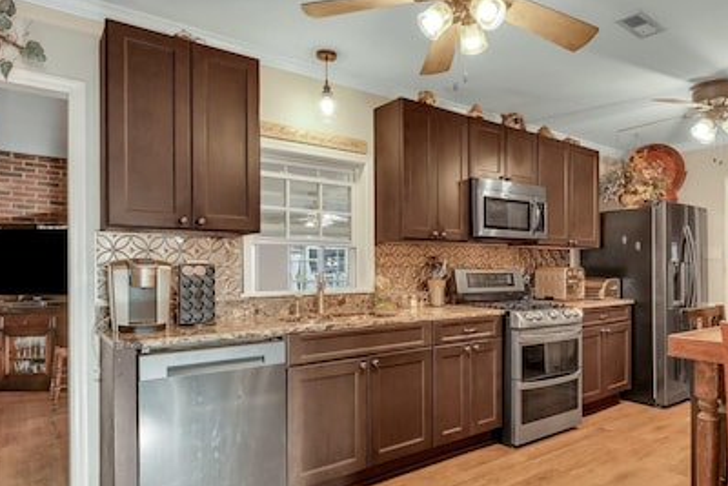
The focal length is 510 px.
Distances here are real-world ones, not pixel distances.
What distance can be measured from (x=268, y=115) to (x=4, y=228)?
391 centimetres

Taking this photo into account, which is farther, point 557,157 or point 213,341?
point 557,157

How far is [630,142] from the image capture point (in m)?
5.33

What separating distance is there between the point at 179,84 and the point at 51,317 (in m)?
4.11

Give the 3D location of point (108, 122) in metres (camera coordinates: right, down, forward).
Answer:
(-1.19, -0.56, 2.61)

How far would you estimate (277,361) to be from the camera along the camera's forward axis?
2576mm

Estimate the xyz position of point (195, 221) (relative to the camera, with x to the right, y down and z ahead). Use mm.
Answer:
(-859, -106, 2792)

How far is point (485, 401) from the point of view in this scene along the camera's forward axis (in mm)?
3321

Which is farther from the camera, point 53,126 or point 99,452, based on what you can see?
point 53,126

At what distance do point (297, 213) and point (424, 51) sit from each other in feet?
4.41

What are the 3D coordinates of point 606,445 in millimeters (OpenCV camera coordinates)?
(1698, 1412, 3313)

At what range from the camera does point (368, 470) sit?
2895 millimetres

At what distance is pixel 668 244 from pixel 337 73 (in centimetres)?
319

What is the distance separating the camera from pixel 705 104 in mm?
3458

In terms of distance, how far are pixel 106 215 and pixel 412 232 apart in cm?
182

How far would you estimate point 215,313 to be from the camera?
3.05m

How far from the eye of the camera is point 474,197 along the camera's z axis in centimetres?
382

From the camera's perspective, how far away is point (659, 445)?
3250 mm

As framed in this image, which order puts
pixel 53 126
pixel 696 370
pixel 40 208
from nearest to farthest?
pixel 696 370, pixel 53 126, pixel 40 208

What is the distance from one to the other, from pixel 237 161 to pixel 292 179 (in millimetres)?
653

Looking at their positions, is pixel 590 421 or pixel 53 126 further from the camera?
pixel 53 126

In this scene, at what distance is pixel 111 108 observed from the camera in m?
2.62

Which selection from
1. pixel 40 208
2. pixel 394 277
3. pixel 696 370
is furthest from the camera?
pixel 40 208
